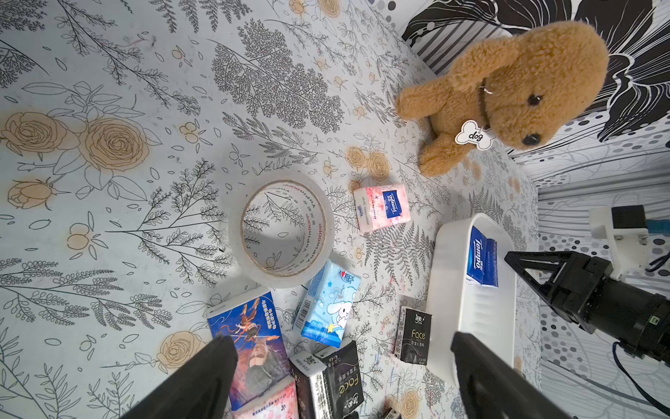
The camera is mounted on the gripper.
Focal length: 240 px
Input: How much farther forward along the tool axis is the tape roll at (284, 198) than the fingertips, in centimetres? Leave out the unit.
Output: 17.3
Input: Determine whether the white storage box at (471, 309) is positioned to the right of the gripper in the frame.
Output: Yes.
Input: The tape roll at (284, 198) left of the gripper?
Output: Yes.
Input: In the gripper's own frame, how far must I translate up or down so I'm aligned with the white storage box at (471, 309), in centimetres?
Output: down: 25.7
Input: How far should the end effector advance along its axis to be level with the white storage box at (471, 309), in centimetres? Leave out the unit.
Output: 24.7
